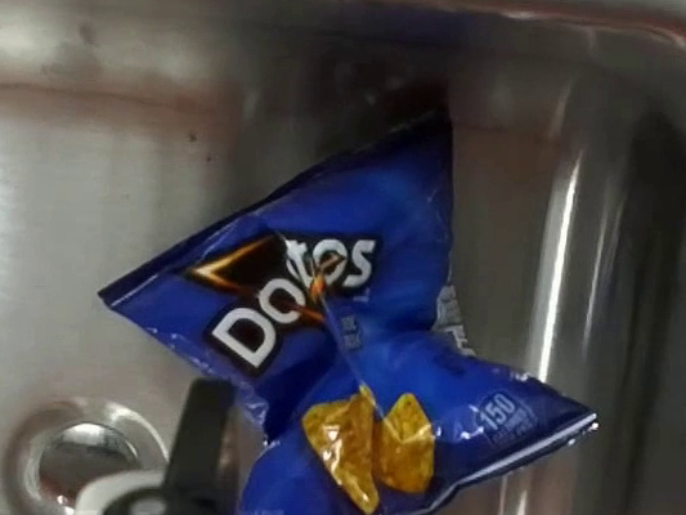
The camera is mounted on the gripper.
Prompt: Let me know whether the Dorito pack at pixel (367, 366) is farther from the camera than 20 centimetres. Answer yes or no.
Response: Yes

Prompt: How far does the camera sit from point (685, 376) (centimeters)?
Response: 29.6 centimetres

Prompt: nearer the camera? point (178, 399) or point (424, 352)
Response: Point (424, 352)

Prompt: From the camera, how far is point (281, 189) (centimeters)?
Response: 33.0 centimetres

